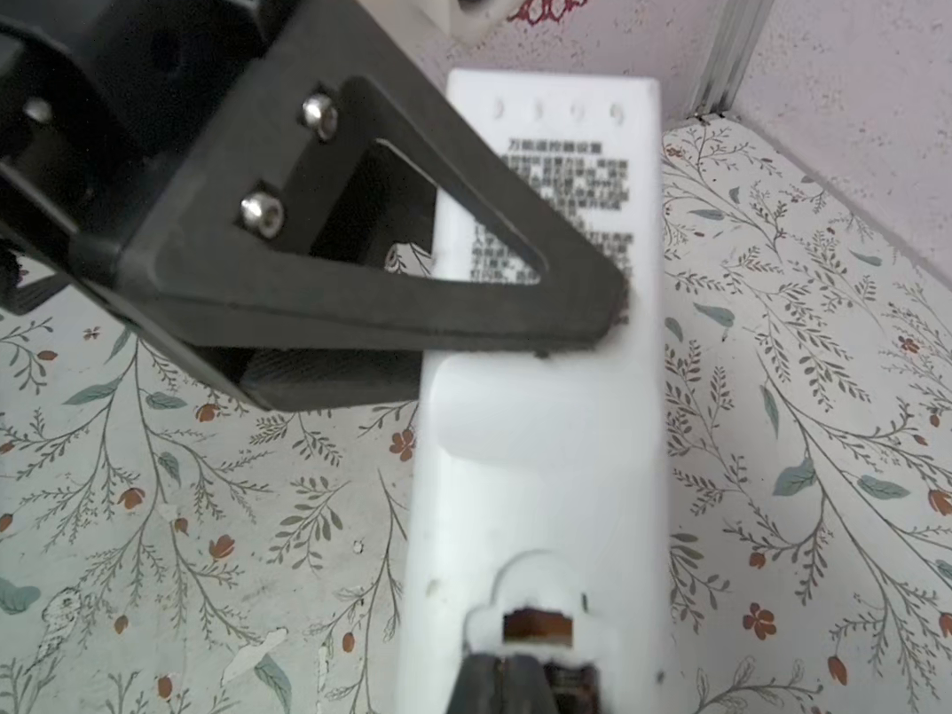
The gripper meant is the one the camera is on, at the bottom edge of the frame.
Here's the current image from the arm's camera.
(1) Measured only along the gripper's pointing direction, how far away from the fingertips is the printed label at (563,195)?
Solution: 6.3 cm
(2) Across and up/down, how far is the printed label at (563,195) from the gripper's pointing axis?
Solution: 1.5 cm to the right, 5.9 cm up
